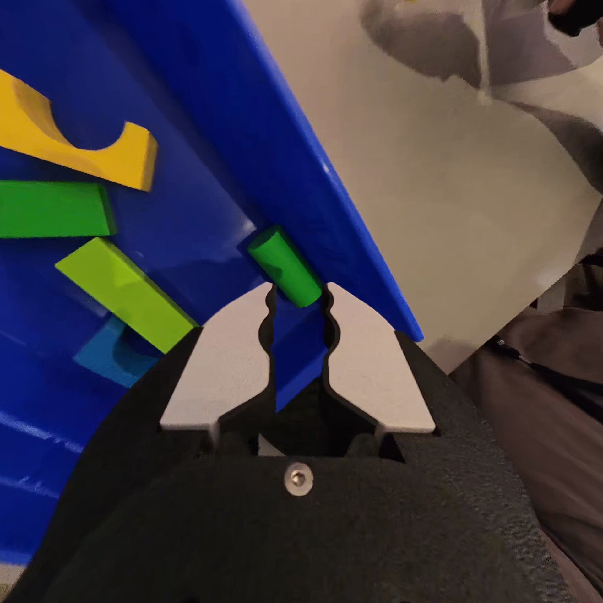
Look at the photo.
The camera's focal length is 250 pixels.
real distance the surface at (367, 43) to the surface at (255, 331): 8.8 inches
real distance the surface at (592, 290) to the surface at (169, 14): 103.5 inches
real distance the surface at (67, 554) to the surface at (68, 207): 6.5 inches
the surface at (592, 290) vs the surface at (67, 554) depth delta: 66.8 inches
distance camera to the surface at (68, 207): 5.6 inches
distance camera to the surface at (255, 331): 3.6 inches
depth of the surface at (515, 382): 13.0 inches
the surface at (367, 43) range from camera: 7.1 inches
